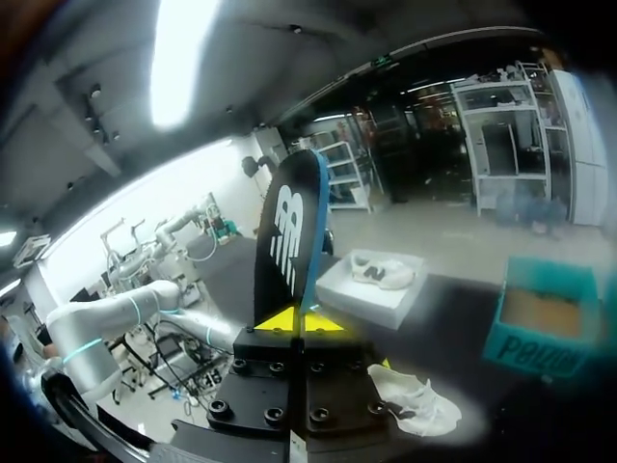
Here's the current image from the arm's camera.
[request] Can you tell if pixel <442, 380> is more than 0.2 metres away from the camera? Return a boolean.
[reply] true
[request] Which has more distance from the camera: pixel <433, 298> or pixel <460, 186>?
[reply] pixel <460, 186>
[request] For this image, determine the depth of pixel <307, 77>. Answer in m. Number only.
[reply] 3.05
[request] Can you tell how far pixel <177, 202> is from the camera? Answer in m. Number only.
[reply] 3.70
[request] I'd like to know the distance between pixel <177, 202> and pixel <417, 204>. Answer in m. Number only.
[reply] 4.72
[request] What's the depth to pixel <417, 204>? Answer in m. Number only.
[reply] 3.19
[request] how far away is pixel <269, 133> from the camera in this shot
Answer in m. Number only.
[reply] 4.83
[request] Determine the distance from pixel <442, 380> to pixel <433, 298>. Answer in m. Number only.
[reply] 0.32
